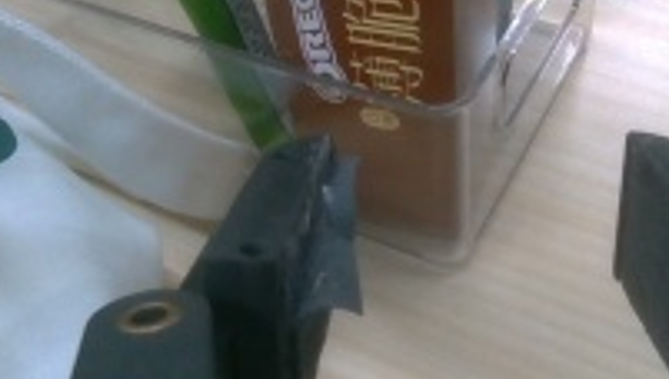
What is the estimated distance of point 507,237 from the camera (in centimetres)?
25.7

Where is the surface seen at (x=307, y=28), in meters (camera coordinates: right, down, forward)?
(-0.007, -0.044, 0.198)

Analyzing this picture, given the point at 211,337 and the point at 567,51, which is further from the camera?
the point at 567,51

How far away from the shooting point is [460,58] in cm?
19.0

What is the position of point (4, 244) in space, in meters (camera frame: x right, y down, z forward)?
(-0.099, 0.016, 0.233)

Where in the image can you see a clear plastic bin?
(544, 24)

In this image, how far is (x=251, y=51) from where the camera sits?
0.233 metres

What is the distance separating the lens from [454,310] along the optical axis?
24.1cm

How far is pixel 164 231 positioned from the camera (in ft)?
0.920

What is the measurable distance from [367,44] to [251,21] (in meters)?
0.054

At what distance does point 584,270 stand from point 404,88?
0.097 meters

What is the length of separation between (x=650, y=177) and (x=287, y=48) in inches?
5.36

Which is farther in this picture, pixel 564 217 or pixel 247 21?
pixel 564 217

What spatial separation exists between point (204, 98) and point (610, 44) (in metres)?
0.186

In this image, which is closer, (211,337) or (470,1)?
(211,337)

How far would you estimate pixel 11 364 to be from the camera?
0.724 feet

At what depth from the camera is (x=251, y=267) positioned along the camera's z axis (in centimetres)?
7.2

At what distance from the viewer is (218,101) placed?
0.823ft
